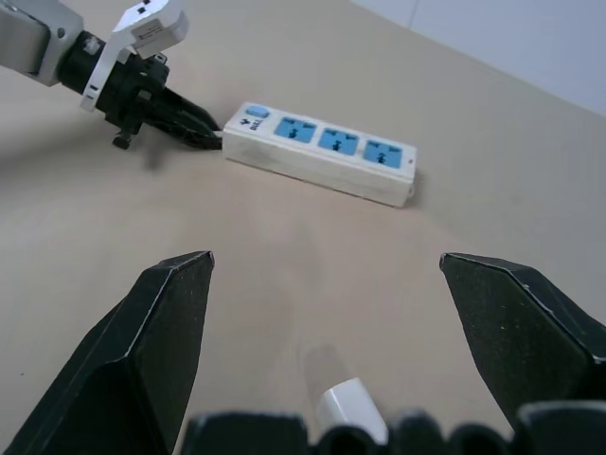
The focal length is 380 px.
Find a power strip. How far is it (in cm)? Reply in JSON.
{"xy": [320, 153], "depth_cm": 33.4}
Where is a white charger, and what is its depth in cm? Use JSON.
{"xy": [346, 406], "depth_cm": 18.6}
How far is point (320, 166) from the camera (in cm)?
33.6
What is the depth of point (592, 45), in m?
0.480
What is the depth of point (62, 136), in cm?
34.6
